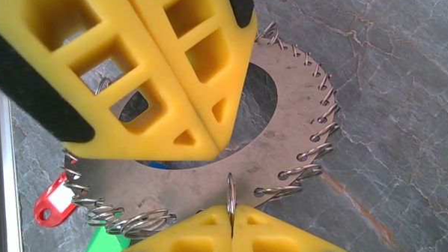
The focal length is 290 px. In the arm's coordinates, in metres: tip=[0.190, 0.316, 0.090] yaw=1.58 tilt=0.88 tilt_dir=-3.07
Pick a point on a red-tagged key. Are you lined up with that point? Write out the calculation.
Red-tagged key: at (54, 205)
Going straight down, the gripper lands at: (244, 229)
Error right in the image ≈ -0.112 m
Error up in the image ≈ 0.012 m
Image right, in the arm's axes = (cos(yaw), sin(yaw)) = (cos(1.58), sin(1.58)) = (-0.009, 1.000)
Image up, in the arm's axes = (-sin(yaw), cos(yaw)) = (-1.000, -0.009)
Move = error right × image right + error up × image up = -0.112 × (-0.009, 1.000) + 0.012 × (-1.000, -0.009) = (-0.011, -0.112) m
New position = tip + move = (0.190, 0.316) + (-0.011, -0.112) = (0.179, 0.204) m
Distance to move = √((-0.011)² + (-0.112)²) = 0.113 m
Lined up (within 0.02 m)? 0.113 ≥ 0.02, so no
